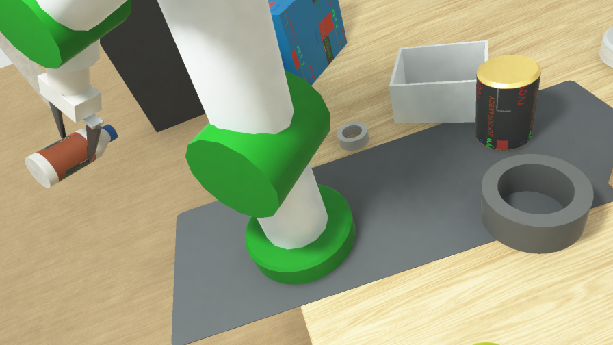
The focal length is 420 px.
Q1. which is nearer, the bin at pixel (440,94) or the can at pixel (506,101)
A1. can

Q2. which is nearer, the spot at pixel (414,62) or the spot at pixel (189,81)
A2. spot at pixel (414,62)

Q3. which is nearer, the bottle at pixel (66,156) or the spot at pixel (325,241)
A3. spot at pixel (325,241)

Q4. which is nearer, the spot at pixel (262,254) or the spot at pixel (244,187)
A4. spot at pixel (244,187)

